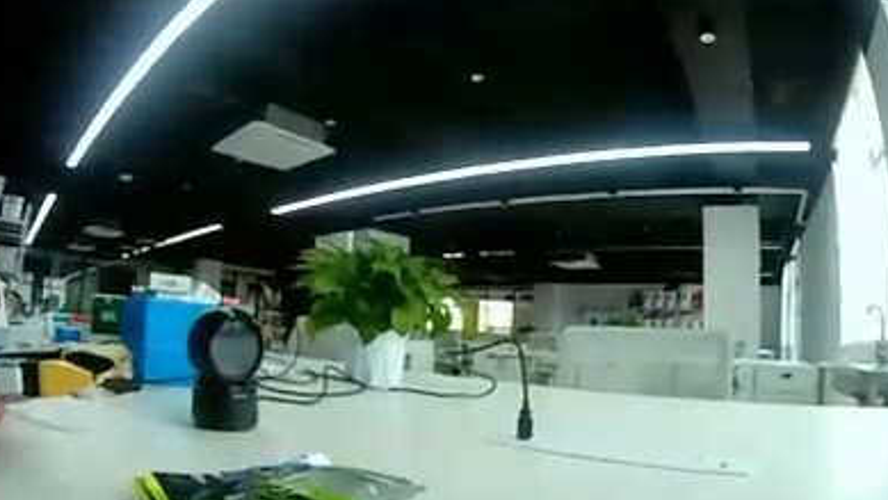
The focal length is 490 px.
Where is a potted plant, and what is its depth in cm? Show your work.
Position in the image: (375, 286)
Edge pixels: (305, 286), (429, 333)
Apparent span = √((429 − 305)² + (333 − 286)²) = 133 px
Actual span ≈ 27.4 cm
Distance = focal length × actual span / apparent span = 490 × 27.4 / 133 = 100.9 cm
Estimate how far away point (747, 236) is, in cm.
500.7
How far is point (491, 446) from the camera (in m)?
0.521
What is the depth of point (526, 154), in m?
4.241
